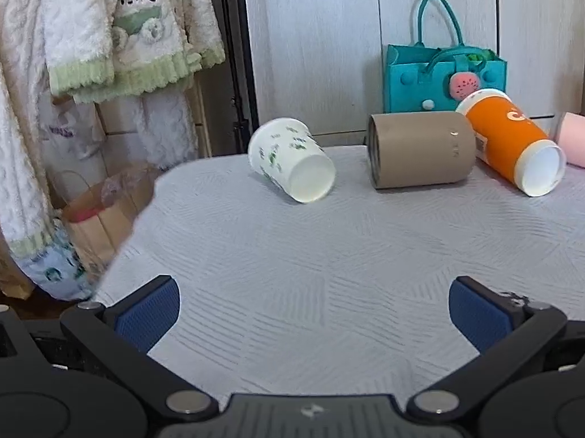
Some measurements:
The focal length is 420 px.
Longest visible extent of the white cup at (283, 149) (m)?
roughly 0.098 metres

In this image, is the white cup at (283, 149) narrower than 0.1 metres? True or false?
true

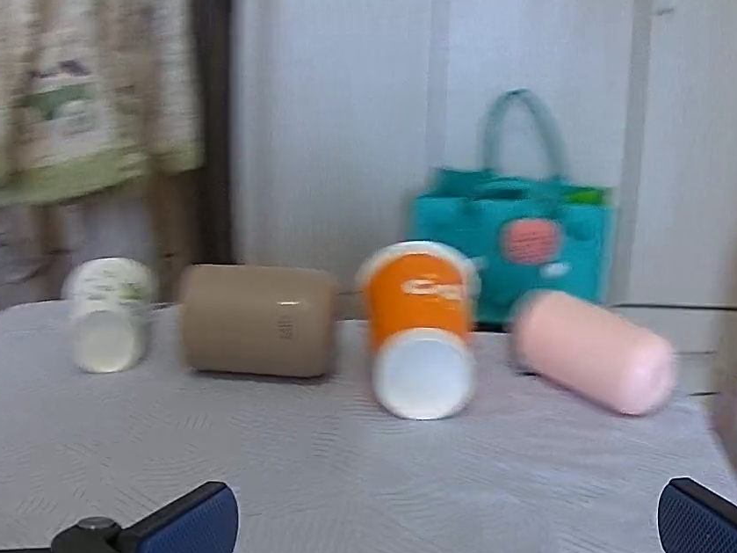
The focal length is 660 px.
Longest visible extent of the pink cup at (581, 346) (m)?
roughly 0.123 metres

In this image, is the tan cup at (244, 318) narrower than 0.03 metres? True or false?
false

